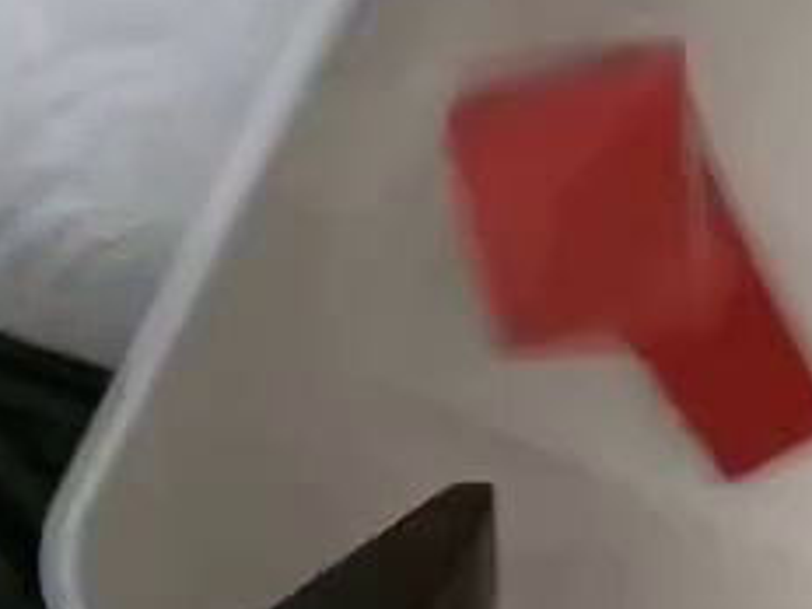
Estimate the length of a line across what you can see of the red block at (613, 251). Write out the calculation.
Physical size ≈ 7.0 cm
Endpoints: (535, 67), (690, 431)
Apparent size = √((690 - 535)² + (431 - 67)²) = 396 px
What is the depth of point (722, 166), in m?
0.193
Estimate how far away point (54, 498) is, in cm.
16.1
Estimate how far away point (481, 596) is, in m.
0.094
